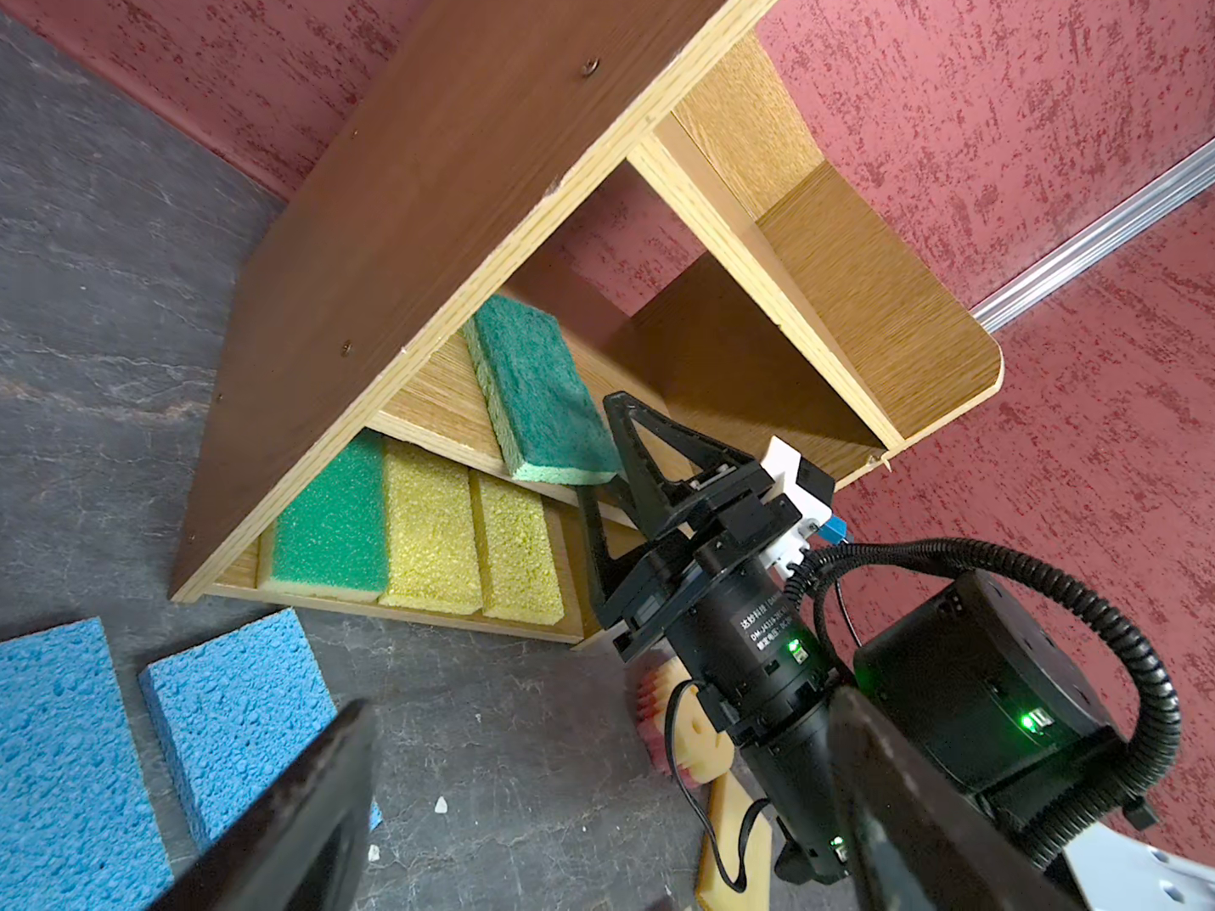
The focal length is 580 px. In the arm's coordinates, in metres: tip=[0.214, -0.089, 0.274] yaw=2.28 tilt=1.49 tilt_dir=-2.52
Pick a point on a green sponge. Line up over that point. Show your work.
Green sponge: at (332, 519)
Where the gripper would land: below the image
Gap right in the image ≈ 0.004 m
Gap up in the image ≈ 0.211 m
Image right, in the arm's axes = (cos(yaw), sin(yaw)) = (cos(2.28), sin(2.28)) = (-0.651, 0.759)
Image up, in the arm's axes = (-sin(yaw), cos(yaw)) = (-0.759, -0.651)
Move = gap right × image right + gap up × image up = 0.004 × (-0.651, 0.759) + 0.211 × (-0.759, -0.651) = (-0.163, -0.134) m
Goal = tip + move = (0.214, -0.089) + (-0.163, -0.134) = (0.051, -0.223) m
Length of the move = √((-0.163)² + (-0.134)²) = 0.211 m
Lined up before moving (within 0.02 m)? 0.211 ≥ 0.02, so no
